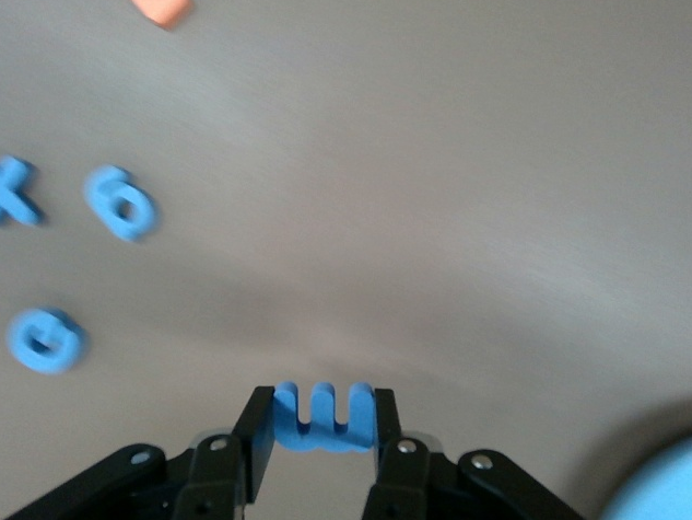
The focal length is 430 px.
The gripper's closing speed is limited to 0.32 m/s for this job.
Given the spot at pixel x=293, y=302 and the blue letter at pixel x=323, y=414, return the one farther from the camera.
The spot at pixel x=293, y=302.
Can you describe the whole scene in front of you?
Your black gripper is holding a blue, letter-like piece over a plain greyish surface. More blue character-shaped pieces lie to the left, with part of an orange piece at the top edge. A rounded light blue object is partly visible in the bottom right corner.
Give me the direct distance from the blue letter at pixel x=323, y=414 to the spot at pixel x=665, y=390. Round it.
22 cm.
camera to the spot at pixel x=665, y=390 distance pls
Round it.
24 cm.
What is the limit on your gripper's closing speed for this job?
The closing speed is limited to 0.32 m/s.
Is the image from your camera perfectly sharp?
No, the image looks somewhat soft and blurry.
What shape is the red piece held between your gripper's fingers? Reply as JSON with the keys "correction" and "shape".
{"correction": "The piece between the fingers is blue, not red.", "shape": "like a letter W or M, with three rounded prongs pointing up in the image"}
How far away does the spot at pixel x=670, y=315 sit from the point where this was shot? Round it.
23 cm.
